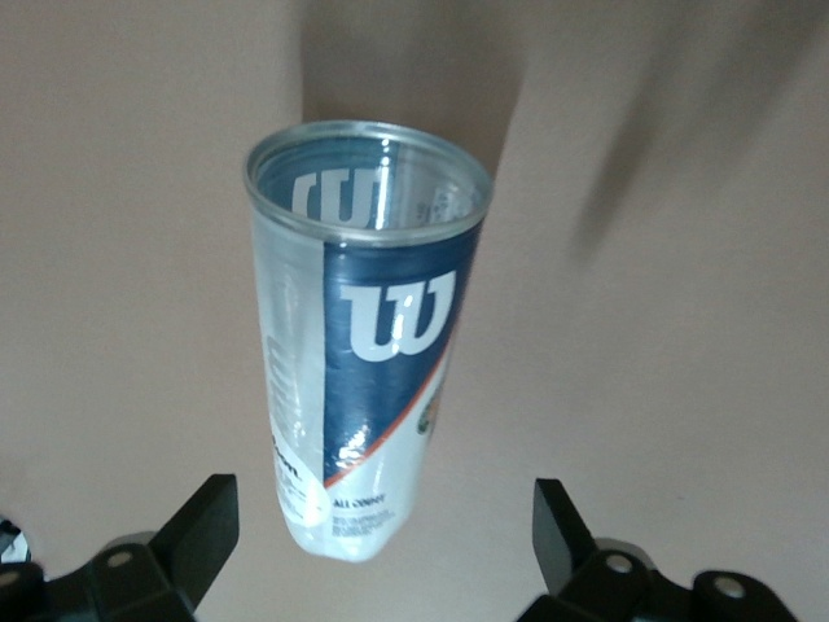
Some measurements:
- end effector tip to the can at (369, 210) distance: 4.0in
